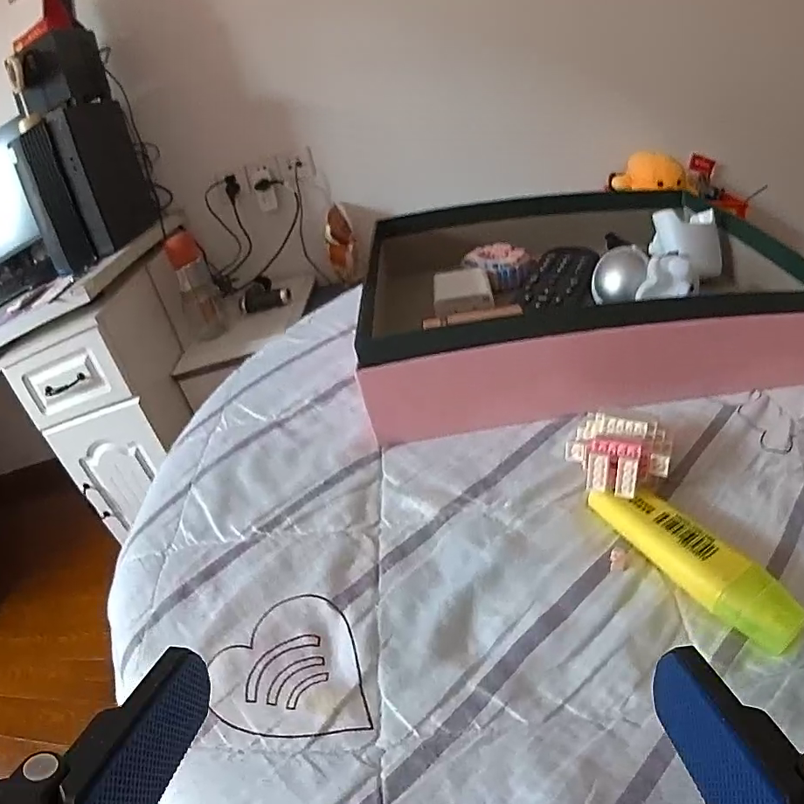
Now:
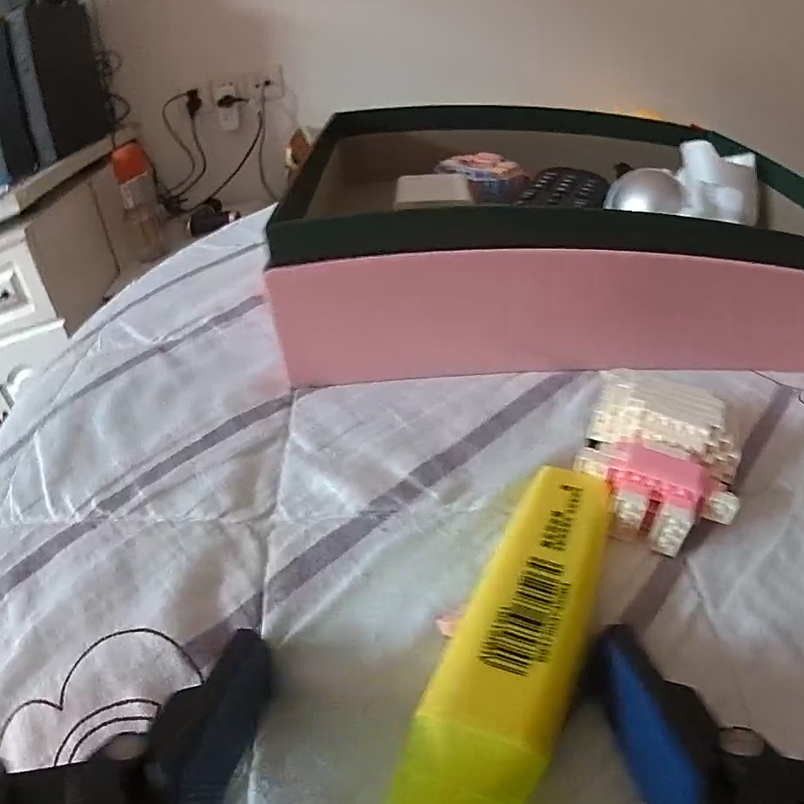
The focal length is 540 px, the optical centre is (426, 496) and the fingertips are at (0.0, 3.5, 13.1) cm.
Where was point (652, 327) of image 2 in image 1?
[622, 379]
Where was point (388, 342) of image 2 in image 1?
[442, 411]
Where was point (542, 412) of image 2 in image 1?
[545, 446]
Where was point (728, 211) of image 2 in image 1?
[679, 278]
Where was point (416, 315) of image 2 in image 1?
[458, 392]
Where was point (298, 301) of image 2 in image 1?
[380, 390]
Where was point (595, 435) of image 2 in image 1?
[576, 459]
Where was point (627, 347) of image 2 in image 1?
[610, 394]
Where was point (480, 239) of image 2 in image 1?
[499, 336]
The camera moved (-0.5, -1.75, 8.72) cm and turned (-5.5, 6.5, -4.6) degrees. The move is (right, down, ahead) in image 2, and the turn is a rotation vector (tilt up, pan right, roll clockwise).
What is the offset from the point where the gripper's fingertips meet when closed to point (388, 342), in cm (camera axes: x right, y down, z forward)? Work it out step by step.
Same point in image 1: (442, 411)
Lens distortion: too large to triangulate
Depth by eye: about 16.7 cm
Right of the camera = (x - centre x) * depth / focal length = (388 - 426) * 16.7 / 540 = -1.2 cm
Down from the camera = (y - centre y) * depth / focal length = (342 - 496) * 16.7 / 540 = -4.8 cm
From the fingertips = (right, down, depth) - fingertips = (-1.2, -4.8, 16.7) - (0.0, 3.5, 13.1) = (-1.2, -8.3, 3.6) cm
Between the fingers? no
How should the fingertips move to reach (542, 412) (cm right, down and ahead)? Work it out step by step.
Same point in image 1: (545, 446)
Lens distortion: small
Without the rotation = (545, 446) rotated by (5.5, -6.5, 4.6) degrees = (489, 402)
Shift in x = 489 - 542 = -53 px
Pixels from centre = 489 - 426 = 63 px
Depth = (focal length * move right - pixels from centre * move ahead) / shift = (540 * (-0.5) - 63 * 8.72) / (-53) = (-270 - 549.36) / (-53) = -819.36 / (-53) = 15.5 cm
Right of the camera = (x - centre x) * depth / focal length = (542 - 426) * 15.5 / 540 = 3.3 cm
Down from the camera = (y - centre y) * depth / focal length = (412 - 496) * 15.5 / 540 = -2.4 cm
From the fingertips = (right, down, depth) - fingertips = (3.3, -2.4, 15.5) - (0.0, 3.5, 13.1) = (3.3, -5.9, 2.4) cm
Between the fingers? no
